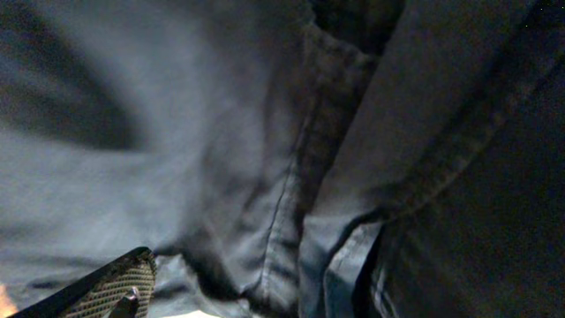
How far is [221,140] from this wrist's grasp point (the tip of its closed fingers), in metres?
0.090

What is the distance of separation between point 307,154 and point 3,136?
155mm

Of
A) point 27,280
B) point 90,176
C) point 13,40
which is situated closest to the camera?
point 13,40

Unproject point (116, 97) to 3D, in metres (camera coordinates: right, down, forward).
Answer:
(-0.082, -0.030, 0.138)

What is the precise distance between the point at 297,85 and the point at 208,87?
1.89 inches

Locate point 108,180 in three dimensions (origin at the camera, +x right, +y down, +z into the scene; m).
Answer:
(-0.099, 0.012, 0.159)

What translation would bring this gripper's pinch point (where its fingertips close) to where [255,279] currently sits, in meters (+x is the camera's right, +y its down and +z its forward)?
(-0.022, 0.063, 0.135)

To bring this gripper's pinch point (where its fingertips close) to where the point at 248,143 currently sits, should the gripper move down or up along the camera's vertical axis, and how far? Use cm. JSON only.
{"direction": "up", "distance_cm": 4.3}

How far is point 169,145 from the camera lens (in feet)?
0.517

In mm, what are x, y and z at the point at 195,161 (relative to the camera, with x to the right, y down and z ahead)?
(-52, 1, 167)

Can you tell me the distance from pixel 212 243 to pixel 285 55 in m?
0.135

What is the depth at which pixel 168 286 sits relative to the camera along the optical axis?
0.211 m

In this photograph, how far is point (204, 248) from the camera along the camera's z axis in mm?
203

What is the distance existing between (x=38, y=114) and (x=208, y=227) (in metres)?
0.111

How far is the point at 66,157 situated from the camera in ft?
0.482

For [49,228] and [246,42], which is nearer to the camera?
[246,42]

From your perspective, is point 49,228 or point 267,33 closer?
point 267,33

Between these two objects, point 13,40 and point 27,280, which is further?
point 27,280

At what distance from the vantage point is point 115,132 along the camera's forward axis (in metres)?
0.147

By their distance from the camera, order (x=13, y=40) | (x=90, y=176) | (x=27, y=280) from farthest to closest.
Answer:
(x=27, y=280) > (x=90, y=176) > (x=13, y=40)

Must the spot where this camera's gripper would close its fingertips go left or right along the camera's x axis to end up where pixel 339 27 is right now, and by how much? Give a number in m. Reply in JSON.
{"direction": "right", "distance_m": 0.030}

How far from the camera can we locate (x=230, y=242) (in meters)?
0.205

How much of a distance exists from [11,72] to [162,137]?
0.217ft

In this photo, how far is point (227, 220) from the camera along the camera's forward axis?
0.641 feet

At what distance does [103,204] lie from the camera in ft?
0.544

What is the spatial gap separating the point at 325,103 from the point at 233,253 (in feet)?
0.416

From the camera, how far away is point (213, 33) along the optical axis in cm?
13.5
